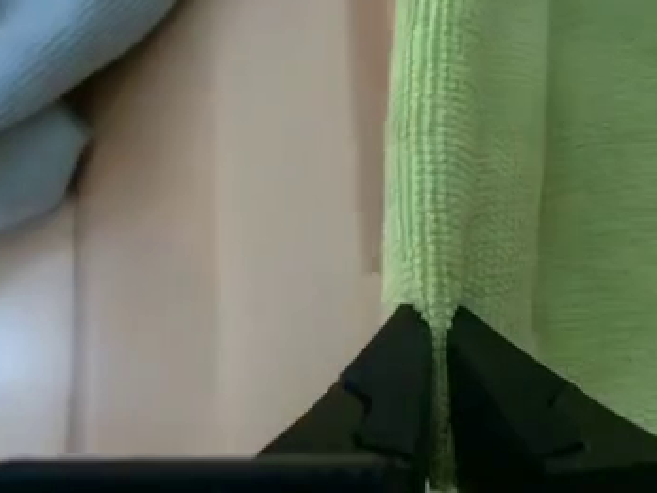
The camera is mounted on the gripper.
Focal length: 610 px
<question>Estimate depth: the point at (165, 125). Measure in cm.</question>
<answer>19.0 centimeters</answer>
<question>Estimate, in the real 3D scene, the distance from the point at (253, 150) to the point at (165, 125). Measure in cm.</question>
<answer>3.2 centimeters</answer>
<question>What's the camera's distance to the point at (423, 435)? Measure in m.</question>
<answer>0.068 meters</answer>
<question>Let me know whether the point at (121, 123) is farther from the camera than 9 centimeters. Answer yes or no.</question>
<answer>yes</answer>
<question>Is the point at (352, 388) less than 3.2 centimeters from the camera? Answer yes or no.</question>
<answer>no</answer>
